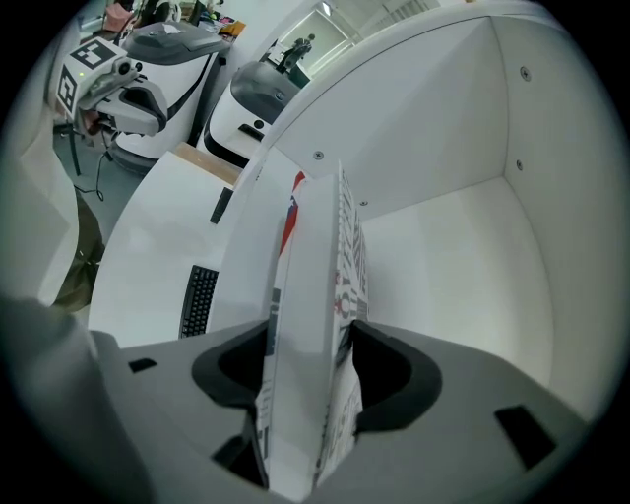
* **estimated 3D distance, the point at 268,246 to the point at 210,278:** 49.7 cm
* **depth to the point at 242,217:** 13.3 cm
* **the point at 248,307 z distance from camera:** 12.1 cm
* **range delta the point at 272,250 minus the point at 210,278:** -33.7 cm
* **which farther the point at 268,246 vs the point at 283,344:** the point at 268,246
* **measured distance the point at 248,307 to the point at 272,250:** 6.1 cm
